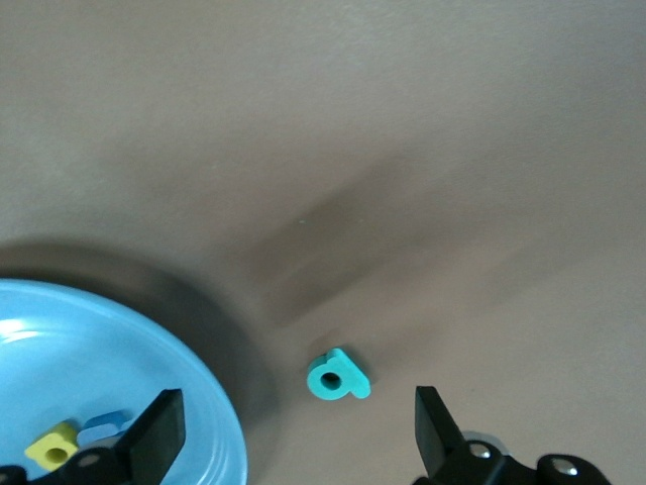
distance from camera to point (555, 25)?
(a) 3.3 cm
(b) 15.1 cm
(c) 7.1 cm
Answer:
(b)
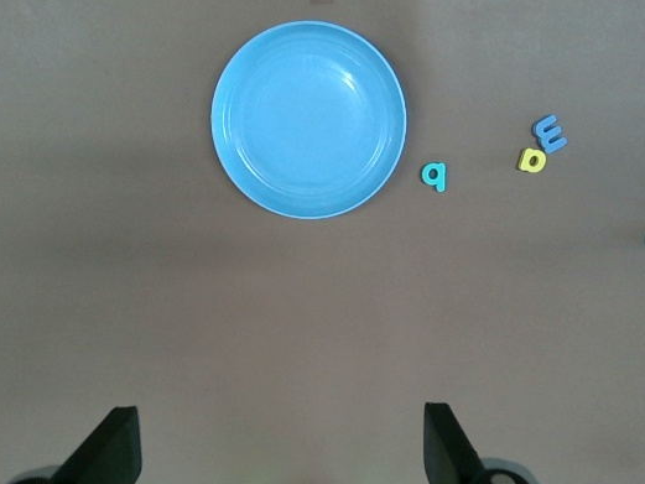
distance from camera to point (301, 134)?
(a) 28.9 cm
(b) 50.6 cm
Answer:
(b)
